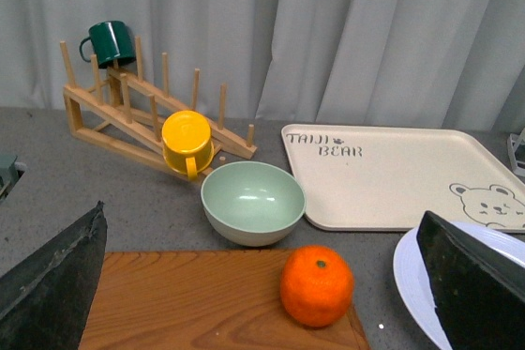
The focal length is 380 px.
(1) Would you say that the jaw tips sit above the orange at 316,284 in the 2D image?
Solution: yes
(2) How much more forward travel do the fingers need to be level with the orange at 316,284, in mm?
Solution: 164 millimetres
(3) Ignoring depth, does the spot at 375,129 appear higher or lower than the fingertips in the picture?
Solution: higher
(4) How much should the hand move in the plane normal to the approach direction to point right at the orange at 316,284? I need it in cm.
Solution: 7.7 centimetres to the right / 21.7 centimetres down
